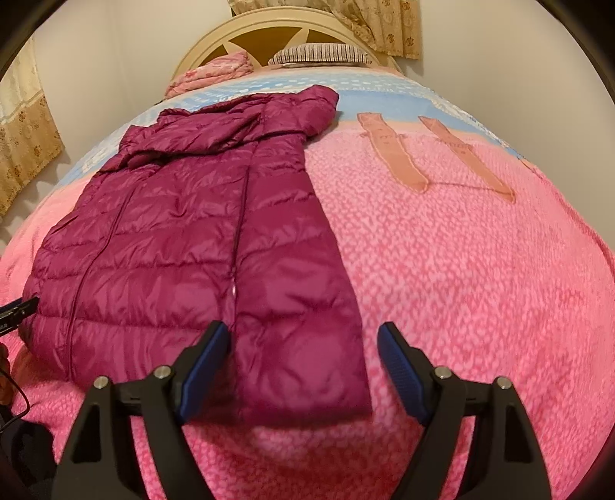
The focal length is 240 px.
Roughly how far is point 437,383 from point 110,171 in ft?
1.549

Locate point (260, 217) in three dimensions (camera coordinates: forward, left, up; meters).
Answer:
(0.153, 0.026, 0.030)

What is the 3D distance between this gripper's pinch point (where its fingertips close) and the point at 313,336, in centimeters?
3.1

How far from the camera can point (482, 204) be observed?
0.166 metres

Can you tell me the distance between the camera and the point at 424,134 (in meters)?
0.278

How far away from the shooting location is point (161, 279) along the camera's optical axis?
13.1 cm

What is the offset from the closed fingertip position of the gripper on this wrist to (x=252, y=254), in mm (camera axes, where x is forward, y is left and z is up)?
(4, 28, 41)

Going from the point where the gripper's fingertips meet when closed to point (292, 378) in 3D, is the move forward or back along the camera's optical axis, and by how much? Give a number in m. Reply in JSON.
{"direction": "back", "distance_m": 0.039}

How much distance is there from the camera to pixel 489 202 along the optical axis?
167 millimetres

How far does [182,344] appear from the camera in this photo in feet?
0.350

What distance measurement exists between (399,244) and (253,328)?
10.6cm

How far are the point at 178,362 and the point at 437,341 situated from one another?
124 millimetres

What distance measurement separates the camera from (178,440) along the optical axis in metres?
0.042

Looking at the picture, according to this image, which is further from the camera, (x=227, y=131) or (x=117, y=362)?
(x=227, y=131)

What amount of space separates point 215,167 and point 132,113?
8.287 feet

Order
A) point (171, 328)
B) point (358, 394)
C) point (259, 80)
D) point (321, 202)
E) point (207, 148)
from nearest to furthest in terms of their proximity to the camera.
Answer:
point (358, 394) < point (171, 328) < point (321, 202) < point (207, 148) < point (259, 80)

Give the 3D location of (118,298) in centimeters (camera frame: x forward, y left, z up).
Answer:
(12.6, 12.6, -2.5)

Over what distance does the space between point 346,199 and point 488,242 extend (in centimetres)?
12.1

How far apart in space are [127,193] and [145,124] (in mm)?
729

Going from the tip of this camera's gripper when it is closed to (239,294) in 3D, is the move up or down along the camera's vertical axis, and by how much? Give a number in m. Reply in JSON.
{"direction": "up", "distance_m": 0.020}

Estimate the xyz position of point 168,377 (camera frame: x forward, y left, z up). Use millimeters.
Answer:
(67, 46, -41)

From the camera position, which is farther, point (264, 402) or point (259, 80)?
point (259, 80)

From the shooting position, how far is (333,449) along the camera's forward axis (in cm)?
8.3

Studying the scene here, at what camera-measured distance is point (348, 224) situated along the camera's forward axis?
0.164 meters

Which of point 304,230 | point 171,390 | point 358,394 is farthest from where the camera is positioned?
point 304,230

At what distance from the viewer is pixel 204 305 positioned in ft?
0.388
